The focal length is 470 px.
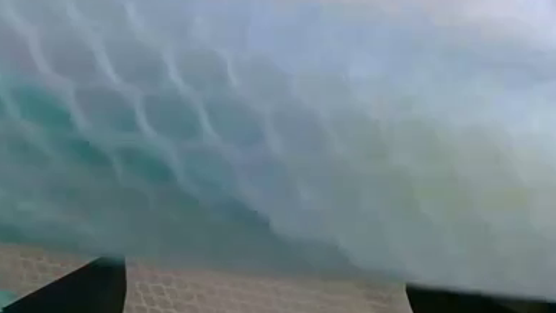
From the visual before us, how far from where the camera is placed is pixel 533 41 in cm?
19.2

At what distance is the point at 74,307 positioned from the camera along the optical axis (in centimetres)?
7.2

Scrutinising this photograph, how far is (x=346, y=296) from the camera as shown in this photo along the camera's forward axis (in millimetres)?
140

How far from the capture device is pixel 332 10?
18.3cm

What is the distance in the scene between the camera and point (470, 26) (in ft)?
0.624

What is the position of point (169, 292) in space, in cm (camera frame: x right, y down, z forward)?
(-3.2, 3.9, 13.1)

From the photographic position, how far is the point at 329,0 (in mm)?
185

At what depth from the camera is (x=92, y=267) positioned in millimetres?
90

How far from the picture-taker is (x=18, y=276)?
0.125 meters

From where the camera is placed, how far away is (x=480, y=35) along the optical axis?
0.189 metres
